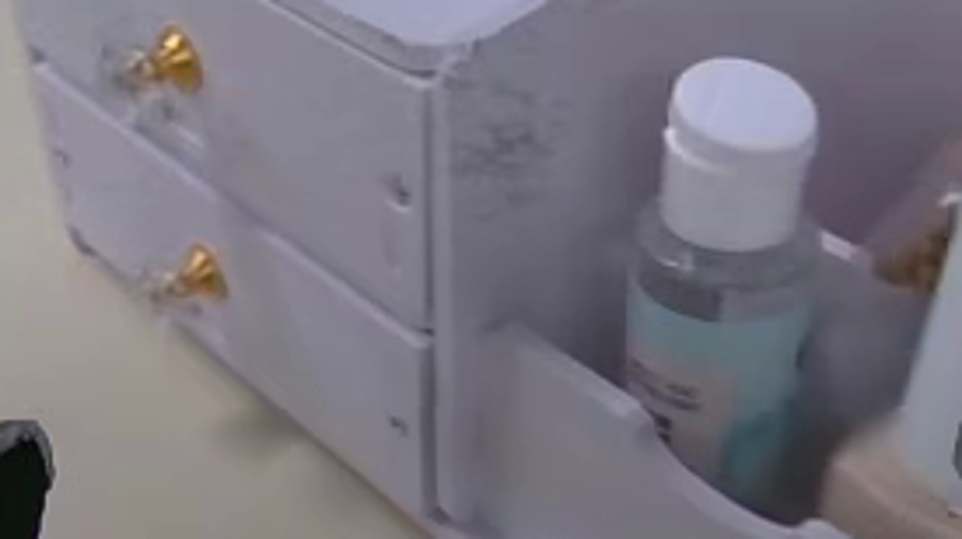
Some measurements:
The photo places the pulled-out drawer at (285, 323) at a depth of 30.5 centimetres.
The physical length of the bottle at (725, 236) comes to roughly 7.1 centimetres.
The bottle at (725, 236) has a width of 3.0 centimetres.
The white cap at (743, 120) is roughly 2.3 centimetres across.
